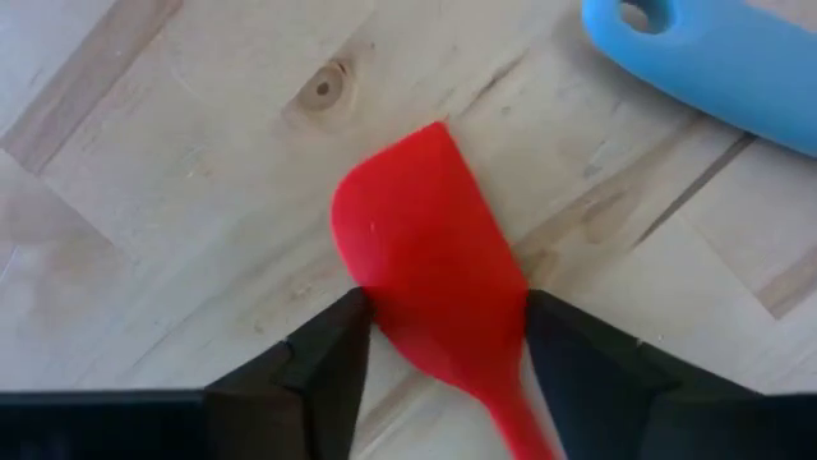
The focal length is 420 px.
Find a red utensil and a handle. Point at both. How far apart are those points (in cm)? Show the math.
Red utensil: at (424, 248), depth ≈ 9.0 cm
Handle: at (506, 403), depth ≈ 9.9 cm
Gap across the image ≈ 4.3 cm
Depth gap = 9.9 − 9.0 = 0.9 cm
Total distance = √(gap across the image² + depth gap²) = √(4.3² + 0.9²) = 4.4 cm
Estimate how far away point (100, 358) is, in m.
0.104
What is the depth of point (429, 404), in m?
0.105
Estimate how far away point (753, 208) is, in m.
0.097
